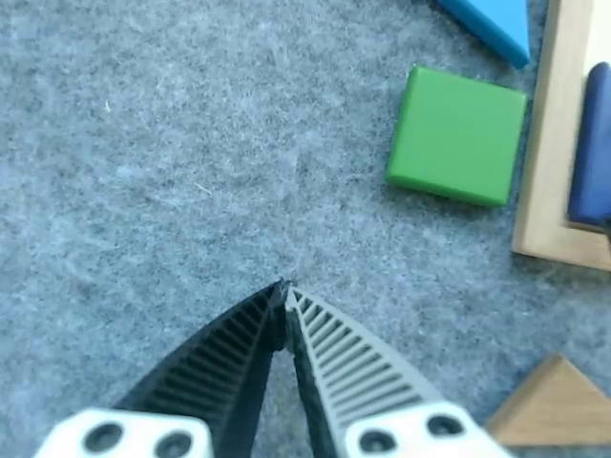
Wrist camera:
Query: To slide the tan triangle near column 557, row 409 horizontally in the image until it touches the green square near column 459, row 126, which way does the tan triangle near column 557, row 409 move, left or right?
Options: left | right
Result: left
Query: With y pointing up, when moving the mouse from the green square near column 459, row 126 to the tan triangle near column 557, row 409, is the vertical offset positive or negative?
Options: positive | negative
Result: negative
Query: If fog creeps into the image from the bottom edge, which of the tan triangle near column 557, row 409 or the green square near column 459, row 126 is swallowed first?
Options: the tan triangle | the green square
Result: the tan triangle
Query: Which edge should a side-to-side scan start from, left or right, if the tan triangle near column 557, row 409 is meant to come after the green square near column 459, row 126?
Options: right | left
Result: left
